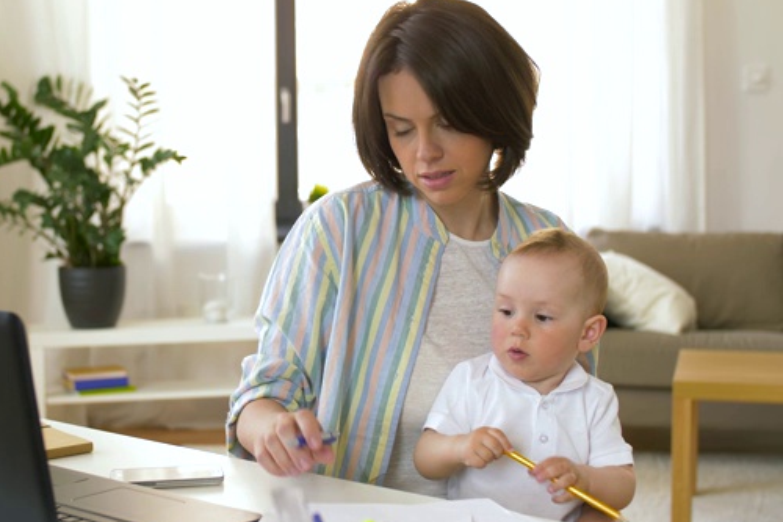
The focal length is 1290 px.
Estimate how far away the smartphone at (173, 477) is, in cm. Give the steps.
Edges: (111, 478), (224, 475)
True size across the view ≈ 13.6 cm
Apparent size = √((224 - 111)² + (478 - 475)²) = 113 px
Depth = focal length × true size / apparent size = 1290 × 13.6 / 113 = 155.3 cm
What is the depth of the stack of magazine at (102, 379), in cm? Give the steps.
Edges: (64, 382), (129, 376)
True size across the view ≈ 24.3 cm
Apparent size = √((129 - 64)² + (382 - 376)²) = 65 px
Depth = focal length × true size / apparent size = 1290 × 24.3 / 65 = 482.3 cm
